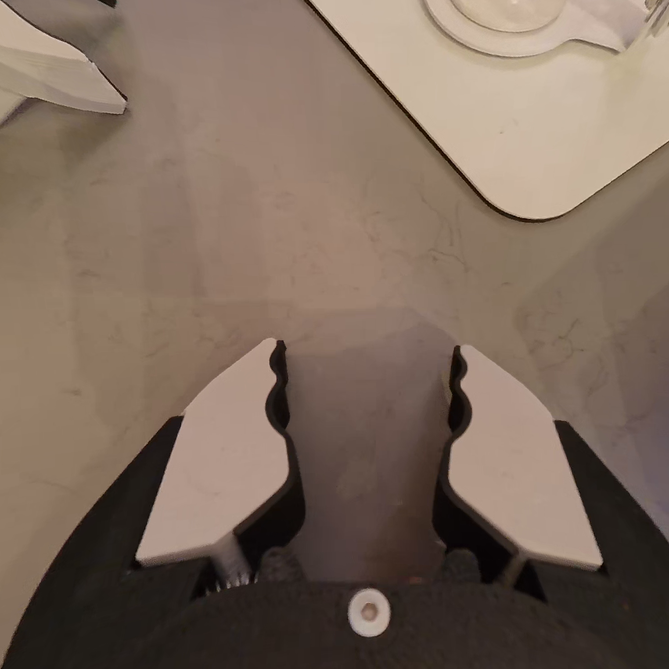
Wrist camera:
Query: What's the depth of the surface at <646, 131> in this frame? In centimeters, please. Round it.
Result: 17 cm
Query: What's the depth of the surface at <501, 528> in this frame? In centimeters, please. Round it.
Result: 6 cm
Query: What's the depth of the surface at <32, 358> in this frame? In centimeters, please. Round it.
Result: 15 cm
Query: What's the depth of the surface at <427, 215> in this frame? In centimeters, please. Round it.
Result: 16 cm
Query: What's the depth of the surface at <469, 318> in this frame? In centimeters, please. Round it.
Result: 15 cm
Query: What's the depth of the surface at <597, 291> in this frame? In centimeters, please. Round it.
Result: 15 cm
